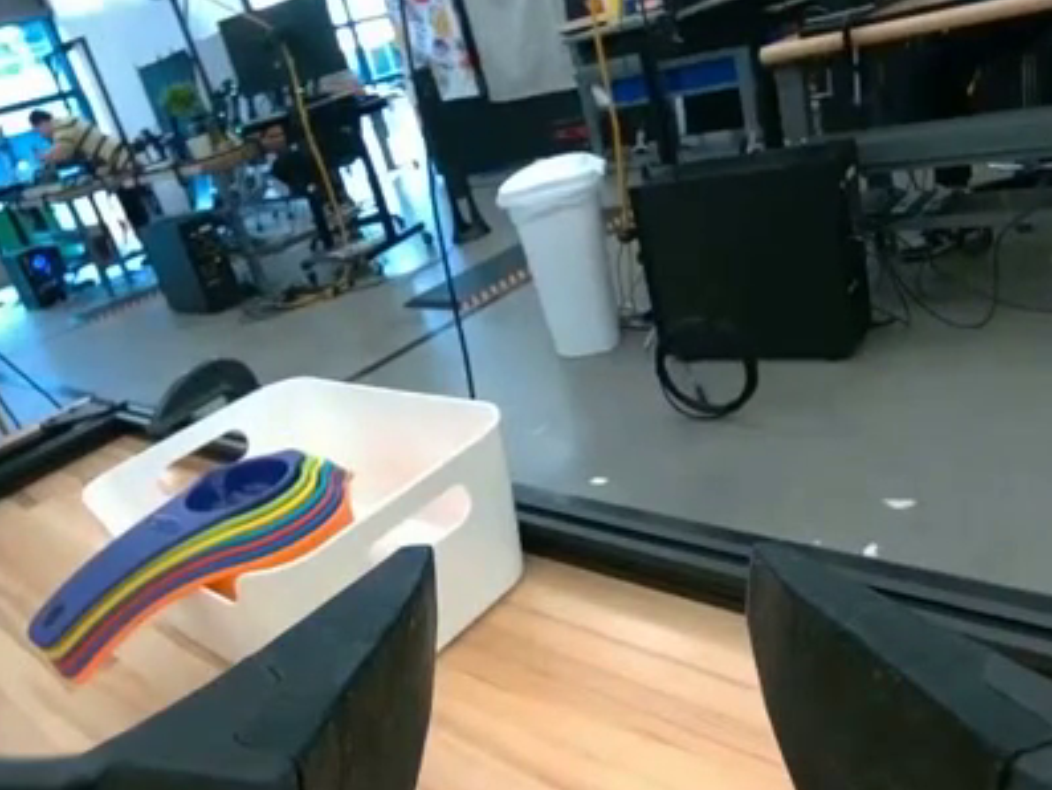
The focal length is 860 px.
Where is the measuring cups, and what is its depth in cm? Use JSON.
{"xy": [223, 536], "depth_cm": 36.7}
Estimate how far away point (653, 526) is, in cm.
40.3
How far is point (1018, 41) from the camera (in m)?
2.171
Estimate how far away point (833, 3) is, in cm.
249.2
